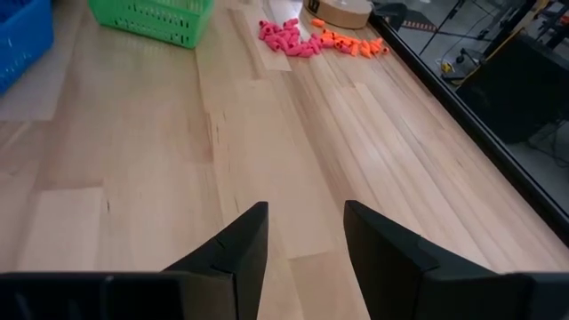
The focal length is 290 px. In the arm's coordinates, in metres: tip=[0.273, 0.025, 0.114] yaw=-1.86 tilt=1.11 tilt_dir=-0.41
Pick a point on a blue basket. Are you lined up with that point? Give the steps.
Blue basket: at (27, 28)
Where the gripper would land if it went straight down: (251, 307)
Error right in the picture ≈ -0.240 m
Error up in the picture ≈ 0.214 m
Picture right, in the arm's axes = (cos(yaw), sin(yaw)) = (cos(-1.86), sin(-1.86)) = (-0.285, -0.958)
Picture up, in the arm's axes = (-sin(yaw), cos(yaw)) = (0.958, -0.285)
Move = error right × picture right + error up × picture up = -0.240 × (-0.285, -0.958) + 0.214 × (0.958, -0.285) = (0.273, 0.169) m
New position = tip + move = (0.273, 0.025) + (0.273, 0.169) = (0.546, 0.194) m
Length of the move = √(0.273² + 0.169²) = 0.321 m
Lined up (within 0.02 m)? 0.321 ≥ 0.02, so no
